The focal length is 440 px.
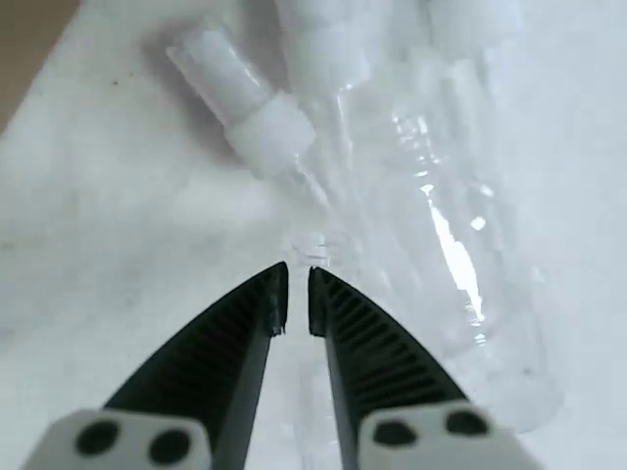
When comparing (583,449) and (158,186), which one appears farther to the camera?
(583,449)

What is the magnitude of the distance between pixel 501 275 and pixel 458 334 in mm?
29

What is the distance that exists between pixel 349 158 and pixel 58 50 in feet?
0.302

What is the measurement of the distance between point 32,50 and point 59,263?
67 mm

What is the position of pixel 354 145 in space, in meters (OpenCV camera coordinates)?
(0.010, -0.030, 0.147)

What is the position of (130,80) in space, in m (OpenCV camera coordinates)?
(-0.057, -0.046, 0.133)

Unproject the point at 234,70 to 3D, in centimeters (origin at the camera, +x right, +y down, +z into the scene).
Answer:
(-2.5, -4.6, 12.4)

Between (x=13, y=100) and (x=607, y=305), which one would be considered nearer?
(x=13, y=100)

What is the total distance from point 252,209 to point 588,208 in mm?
125

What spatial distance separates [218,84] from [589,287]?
160mm

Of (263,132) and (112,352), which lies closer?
(263,132)

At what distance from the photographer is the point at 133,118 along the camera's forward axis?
136mm

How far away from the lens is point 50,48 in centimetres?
12.7

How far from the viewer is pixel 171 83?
0.441ft

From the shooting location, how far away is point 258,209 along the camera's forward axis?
151mm

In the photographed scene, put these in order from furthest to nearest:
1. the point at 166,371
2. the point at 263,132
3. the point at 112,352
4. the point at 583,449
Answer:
the point at 583,449 > the point at 112,352 > the point at 263,132 > the point at 166,371

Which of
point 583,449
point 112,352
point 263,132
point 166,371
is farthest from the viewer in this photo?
point 583,449

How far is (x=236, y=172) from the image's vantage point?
0.145m

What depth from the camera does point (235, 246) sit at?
0.505 ft

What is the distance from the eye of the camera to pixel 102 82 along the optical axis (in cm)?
13.2

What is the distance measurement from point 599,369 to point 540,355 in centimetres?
3.1

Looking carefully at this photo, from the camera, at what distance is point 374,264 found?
0.163 metres

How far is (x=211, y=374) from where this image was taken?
9.4 centimetres
